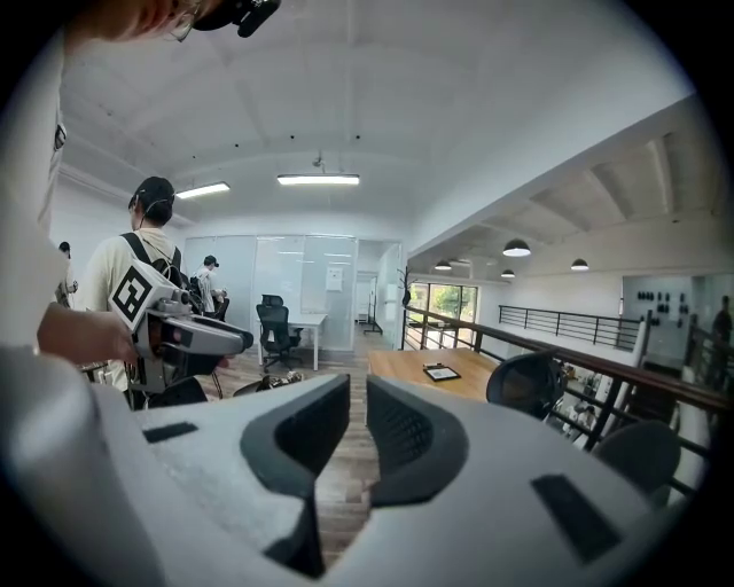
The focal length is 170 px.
How far is the table at 401,366 from me, looking through this camera? Roughly is fine.

1.2 m.

Which is further into the scene, point 270,333 or point 365,300?

Point 365,300.

If I'm looking through this camera, how far away is point 435,188? Roughly is fine.

2.4 m.

how far is point 374,166 from the table at 401,366 in real life
Roughly is fine.

3.3 m.

